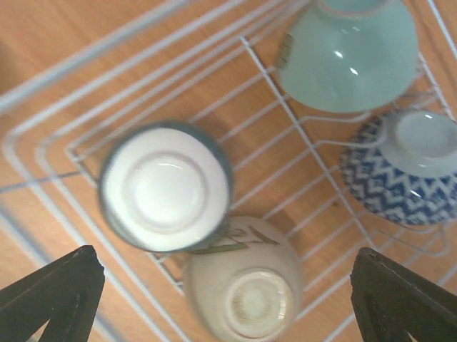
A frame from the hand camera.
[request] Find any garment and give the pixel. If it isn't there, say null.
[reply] null
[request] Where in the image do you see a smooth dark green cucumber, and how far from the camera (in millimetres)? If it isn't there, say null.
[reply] null
